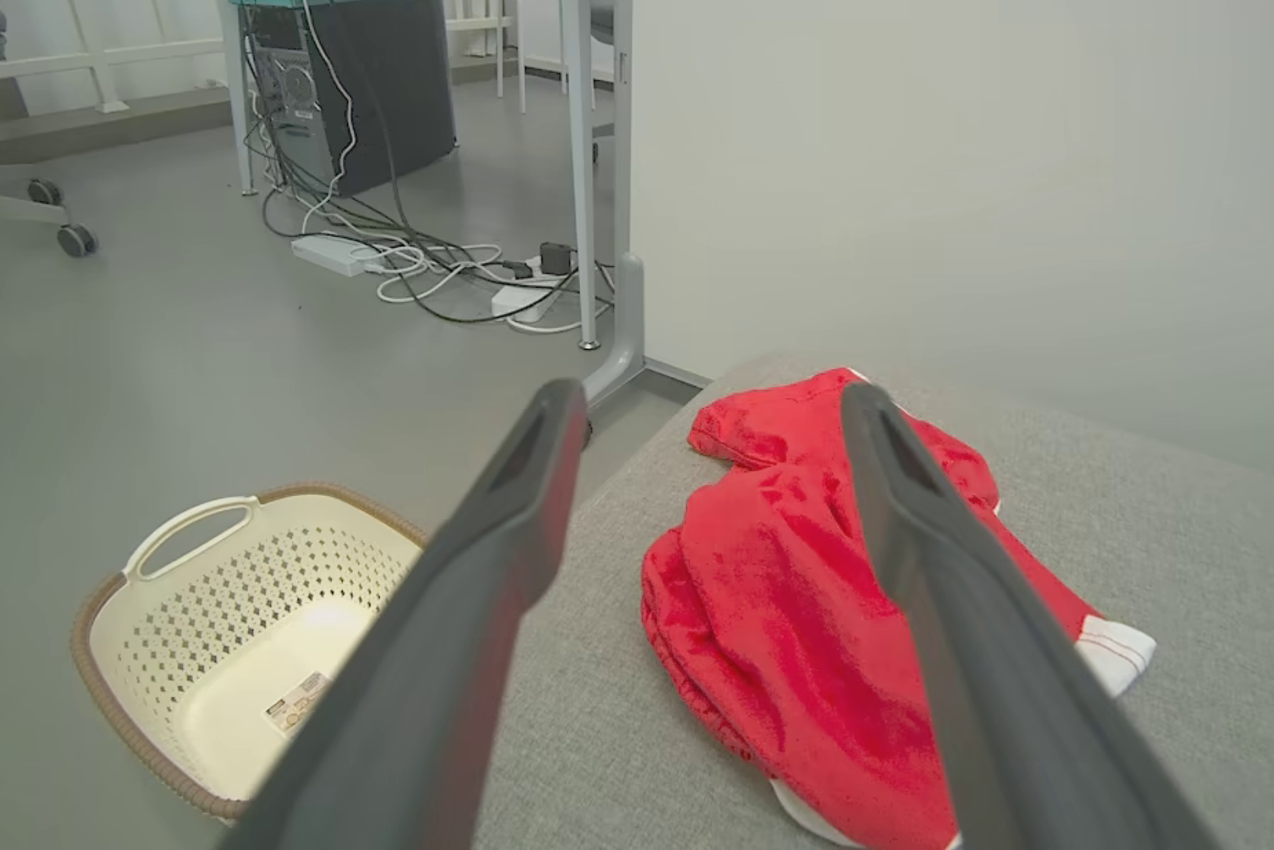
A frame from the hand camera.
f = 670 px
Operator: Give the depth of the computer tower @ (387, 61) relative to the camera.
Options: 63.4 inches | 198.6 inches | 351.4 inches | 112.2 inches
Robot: 63.4 inches
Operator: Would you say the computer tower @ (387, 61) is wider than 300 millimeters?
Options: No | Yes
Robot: Yes
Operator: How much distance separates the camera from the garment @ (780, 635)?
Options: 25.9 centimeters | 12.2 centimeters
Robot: 25.9 centimeters
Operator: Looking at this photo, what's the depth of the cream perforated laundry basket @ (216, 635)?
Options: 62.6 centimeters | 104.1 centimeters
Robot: 62.6 centimeters
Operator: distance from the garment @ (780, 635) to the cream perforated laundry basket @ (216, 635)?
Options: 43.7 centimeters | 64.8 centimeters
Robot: 64.8 centimeters
